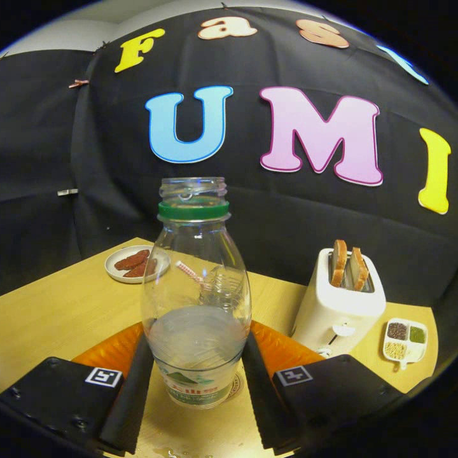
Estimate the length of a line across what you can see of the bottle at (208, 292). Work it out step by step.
Physical size ≈ 5.3 cm
Edges: (145, 292), (250, 292)
Size in the image = 250 − 145 = 105 px
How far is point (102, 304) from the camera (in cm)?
43.2
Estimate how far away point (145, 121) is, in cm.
63.7
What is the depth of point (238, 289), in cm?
9.7
